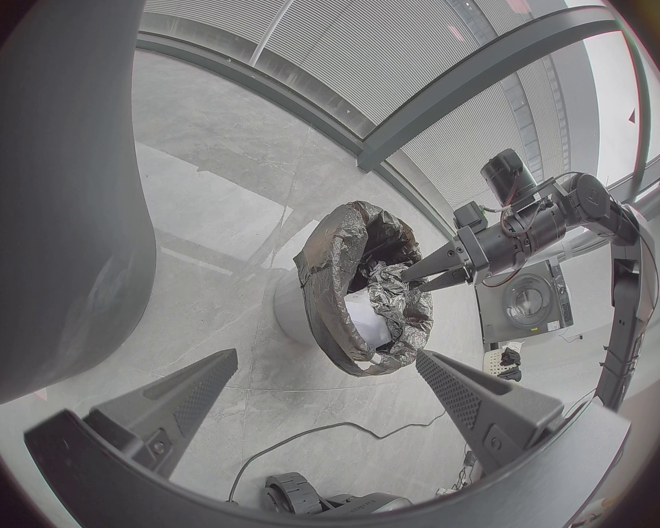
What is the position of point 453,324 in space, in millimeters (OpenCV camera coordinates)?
(739, 366, 990)

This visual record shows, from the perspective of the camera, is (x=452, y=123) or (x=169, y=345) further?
(x=452, y=123)

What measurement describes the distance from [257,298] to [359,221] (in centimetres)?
26.5

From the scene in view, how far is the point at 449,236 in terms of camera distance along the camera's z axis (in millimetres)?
1357

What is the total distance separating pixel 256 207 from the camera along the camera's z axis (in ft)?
1.43

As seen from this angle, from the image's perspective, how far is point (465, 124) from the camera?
65.3cm

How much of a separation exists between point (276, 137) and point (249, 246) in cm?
41.1

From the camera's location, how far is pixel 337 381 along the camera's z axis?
0.43 metres

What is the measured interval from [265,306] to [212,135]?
478 mm

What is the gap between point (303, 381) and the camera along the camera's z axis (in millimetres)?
378

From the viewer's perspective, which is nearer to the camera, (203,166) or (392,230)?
(392,230)

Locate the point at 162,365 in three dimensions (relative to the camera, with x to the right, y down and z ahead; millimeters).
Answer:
(-281, 175, 230)

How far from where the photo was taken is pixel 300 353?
39.7 cm

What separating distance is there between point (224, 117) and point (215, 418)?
0.76m

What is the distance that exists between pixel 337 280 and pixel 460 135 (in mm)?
1054

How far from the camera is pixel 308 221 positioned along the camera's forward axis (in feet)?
1.72

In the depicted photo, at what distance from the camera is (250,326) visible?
35.1cm

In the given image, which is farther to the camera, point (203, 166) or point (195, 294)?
point (203, 166)

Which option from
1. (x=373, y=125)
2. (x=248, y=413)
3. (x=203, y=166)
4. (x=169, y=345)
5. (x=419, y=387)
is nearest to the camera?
(x=169, y=345)

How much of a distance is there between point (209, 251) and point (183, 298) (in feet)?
0.34

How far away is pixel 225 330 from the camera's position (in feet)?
1.05

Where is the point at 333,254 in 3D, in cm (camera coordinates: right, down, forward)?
(0.4, -1.1, 20.9)

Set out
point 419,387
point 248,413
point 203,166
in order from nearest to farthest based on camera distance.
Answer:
point 248,413
point 203,166
point 419,387
